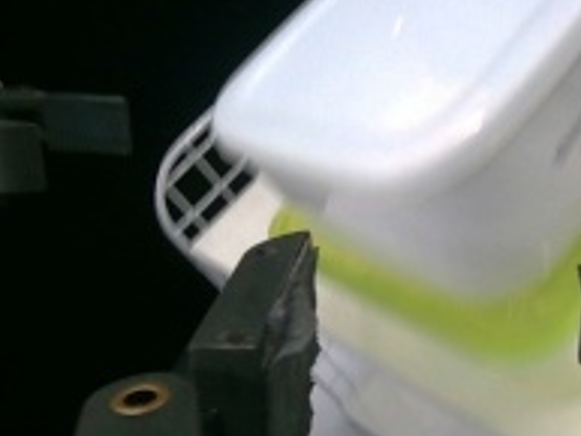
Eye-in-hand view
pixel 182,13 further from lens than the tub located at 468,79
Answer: yes
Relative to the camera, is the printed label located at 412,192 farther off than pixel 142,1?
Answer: I don't see a printed label.
